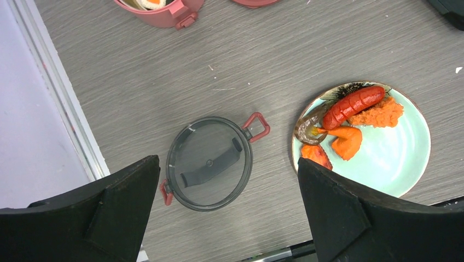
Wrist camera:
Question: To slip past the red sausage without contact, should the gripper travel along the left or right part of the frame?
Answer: left

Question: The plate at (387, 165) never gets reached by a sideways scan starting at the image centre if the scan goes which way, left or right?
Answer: left

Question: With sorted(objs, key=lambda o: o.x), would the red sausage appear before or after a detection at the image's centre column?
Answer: after

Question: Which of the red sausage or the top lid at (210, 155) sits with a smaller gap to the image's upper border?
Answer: the red sausage

